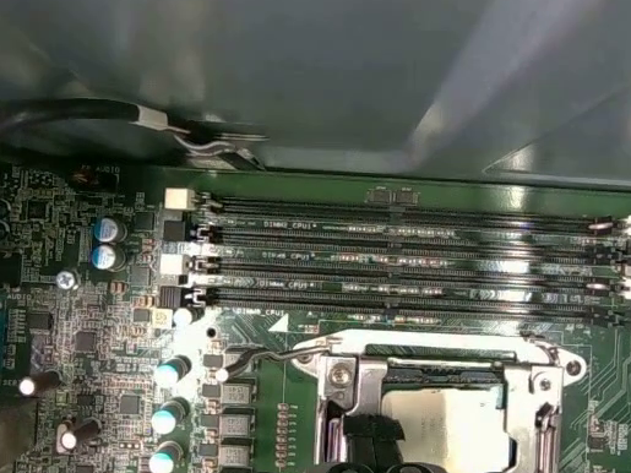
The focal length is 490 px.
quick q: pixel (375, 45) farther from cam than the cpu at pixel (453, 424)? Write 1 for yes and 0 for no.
0
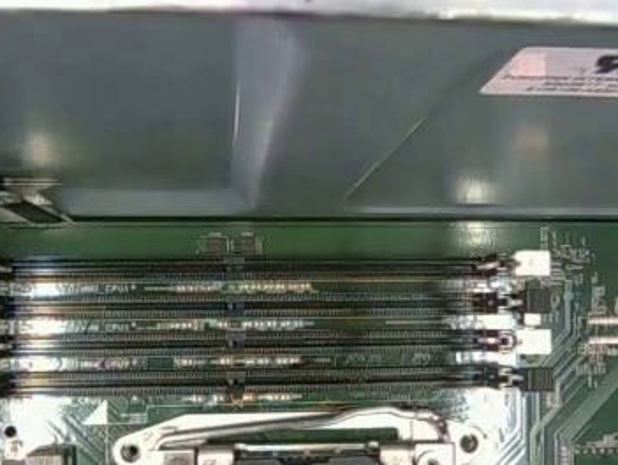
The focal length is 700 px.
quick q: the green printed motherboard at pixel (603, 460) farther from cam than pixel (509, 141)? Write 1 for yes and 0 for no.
1
